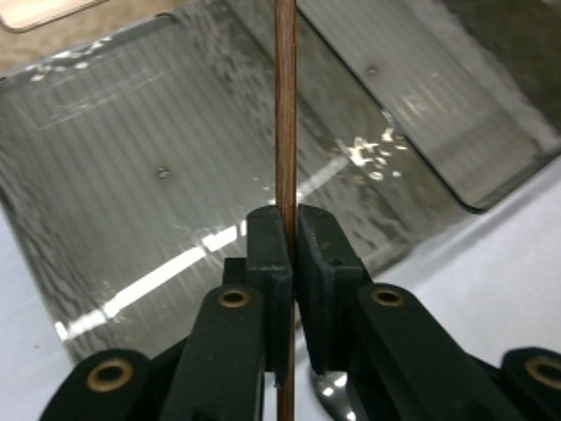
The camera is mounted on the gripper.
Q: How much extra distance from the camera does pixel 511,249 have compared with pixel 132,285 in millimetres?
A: 48 millimeters
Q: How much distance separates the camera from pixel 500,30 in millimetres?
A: 295 millimeters
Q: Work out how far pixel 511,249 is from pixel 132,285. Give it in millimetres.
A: 256 millimeters
